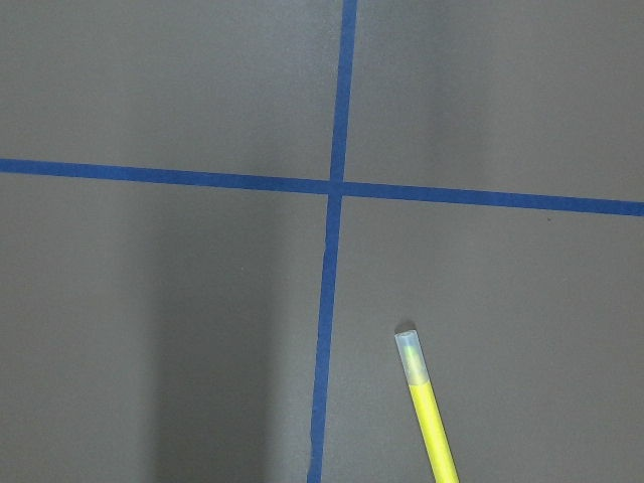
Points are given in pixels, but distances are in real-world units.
range the point at (626, 463) to the point at (472, 468) - 11.0 cm
camera-to-point at (613, 103) distance - 32.8 cm
sensor-to-point at (487, 191) distance - 33.0 cm
range to the point at (142, 84) - 33.5 cm
